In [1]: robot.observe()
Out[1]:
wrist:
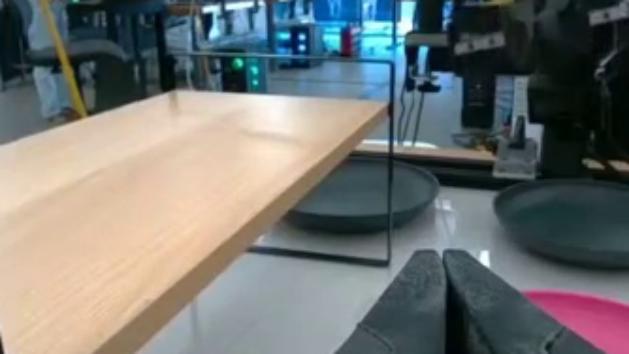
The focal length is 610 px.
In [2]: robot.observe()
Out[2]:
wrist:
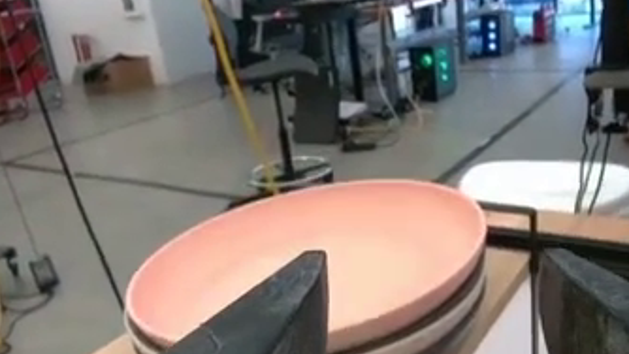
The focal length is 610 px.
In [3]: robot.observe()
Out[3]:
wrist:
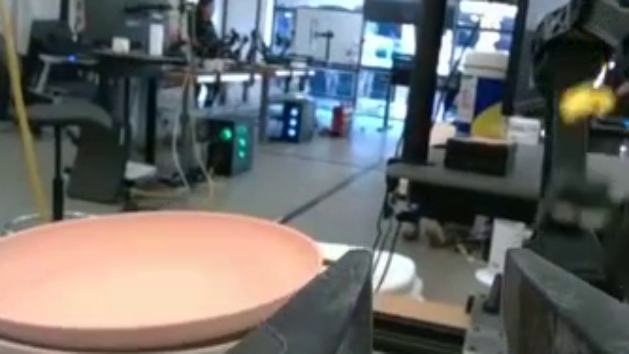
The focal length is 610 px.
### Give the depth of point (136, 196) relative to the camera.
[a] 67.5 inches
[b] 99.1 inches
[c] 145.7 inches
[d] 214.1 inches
c

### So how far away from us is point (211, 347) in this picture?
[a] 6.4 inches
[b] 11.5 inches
b

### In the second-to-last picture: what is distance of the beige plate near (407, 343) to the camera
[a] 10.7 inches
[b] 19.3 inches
a

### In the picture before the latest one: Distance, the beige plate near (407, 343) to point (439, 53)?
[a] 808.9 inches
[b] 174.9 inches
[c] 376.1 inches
b

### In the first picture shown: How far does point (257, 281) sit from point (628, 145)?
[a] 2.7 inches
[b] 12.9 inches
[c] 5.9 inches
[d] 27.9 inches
d

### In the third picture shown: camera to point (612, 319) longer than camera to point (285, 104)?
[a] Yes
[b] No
b

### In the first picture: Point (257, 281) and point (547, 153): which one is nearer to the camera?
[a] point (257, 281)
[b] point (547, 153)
a

